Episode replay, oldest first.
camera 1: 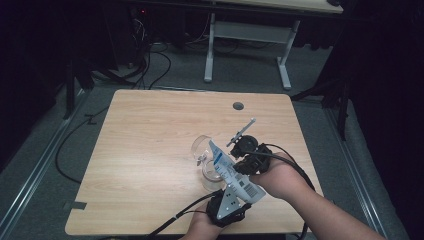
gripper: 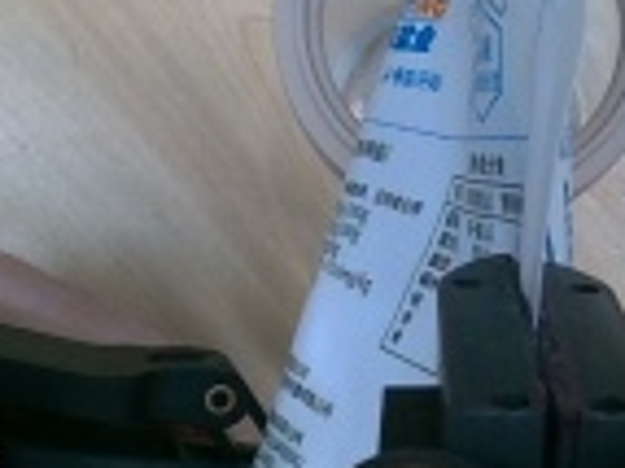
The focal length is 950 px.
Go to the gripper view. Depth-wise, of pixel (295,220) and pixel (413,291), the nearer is pixel (413,291).
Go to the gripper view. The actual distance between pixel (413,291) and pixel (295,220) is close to 5.8 in.
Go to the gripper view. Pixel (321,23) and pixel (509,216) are 3.3 in apart.
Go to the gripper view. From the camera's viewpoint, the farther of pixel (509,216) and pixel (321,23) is pixel (321,23).
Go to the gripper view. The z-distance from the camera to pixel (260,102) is 11.3 in.
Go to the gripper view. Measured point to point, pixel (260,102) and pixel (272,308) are 2.4 in apart.
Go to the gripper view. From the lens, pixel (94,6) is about 11.6 in away.
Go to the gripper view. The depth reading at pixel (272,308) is 11.1 in.
